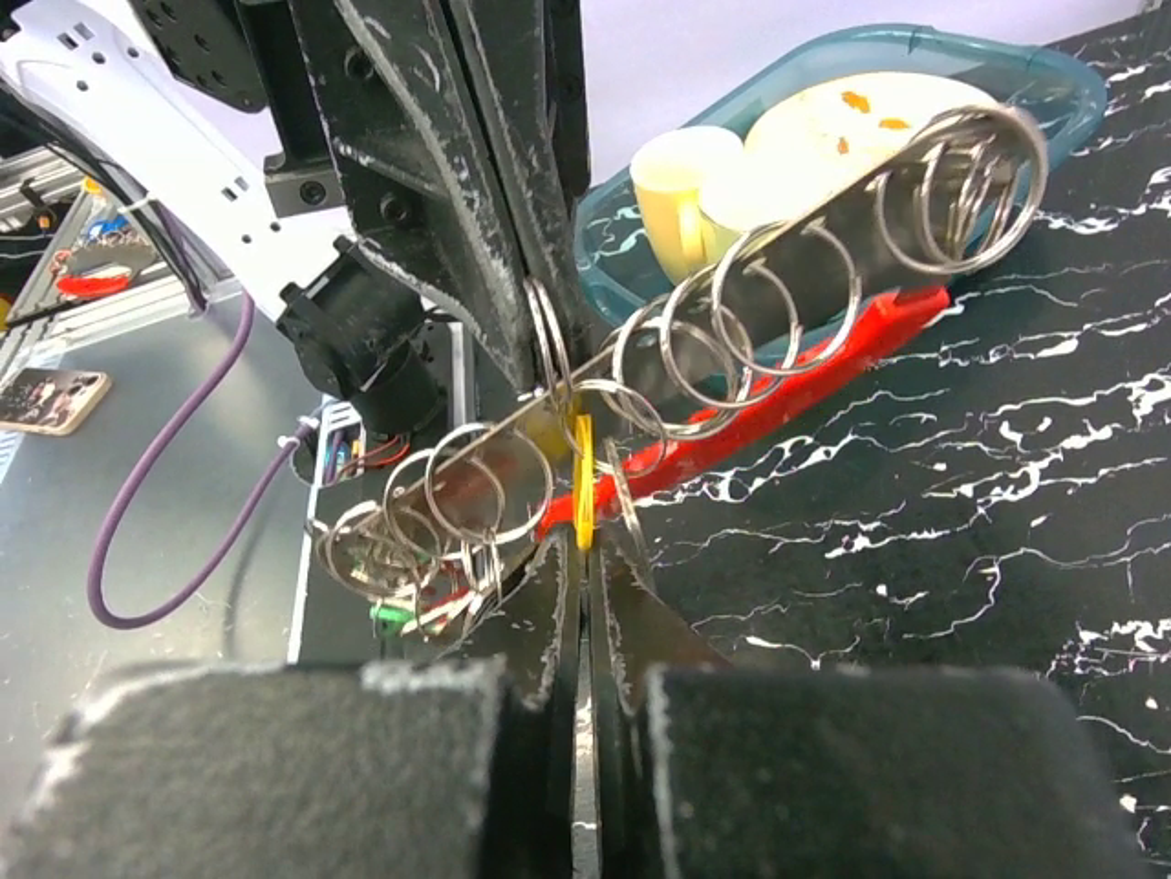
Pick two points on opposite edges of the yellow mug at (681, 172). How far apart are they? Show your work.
Actual span ≈ 9.9 cm
Opposite edges: (657, 258), (695, 126)
Span in the image = √((695 - 657)² + (258 - 126)²) = 137 px
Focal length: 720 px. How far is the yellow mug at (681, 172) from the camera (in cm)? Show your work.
Depth = focal length × actual span / span in the image = 720 × 9.9 / 137 = 52.0 cm
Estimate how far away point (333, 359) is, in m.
0.458
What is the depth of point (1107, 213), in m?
0.517
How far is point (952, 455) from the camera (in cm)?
43.4
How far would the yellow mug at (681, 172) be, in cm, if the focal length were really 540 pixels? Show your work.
Depth = focal length × actual span / span in the image = 540 × 9.9 / 137 = 39.0 cm
